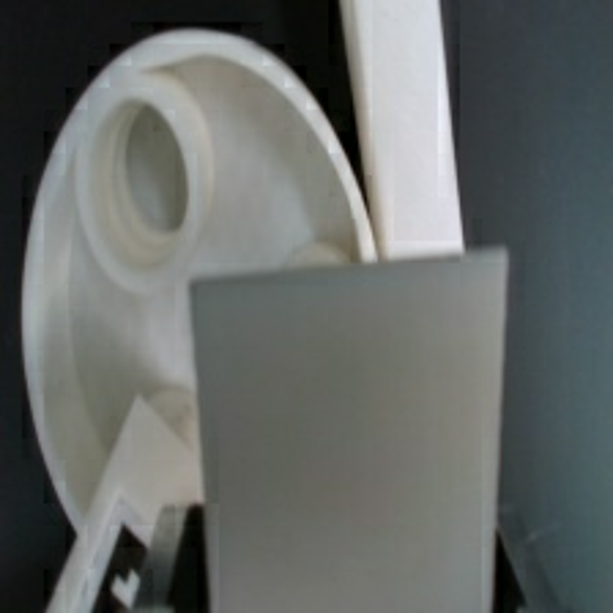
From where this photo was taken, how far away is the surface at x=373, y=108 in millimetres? The depth is 112 mm.
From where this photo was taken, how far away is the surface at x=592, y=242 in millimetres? The depth is 152 mm.
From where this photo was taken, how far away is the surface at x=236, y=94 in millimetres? The depth is 127 mm.
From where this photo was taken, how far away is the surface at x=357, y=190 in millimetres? The depth is 118 mm.
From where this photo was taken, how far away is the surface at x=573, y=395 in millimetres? The depth is 163 mm.
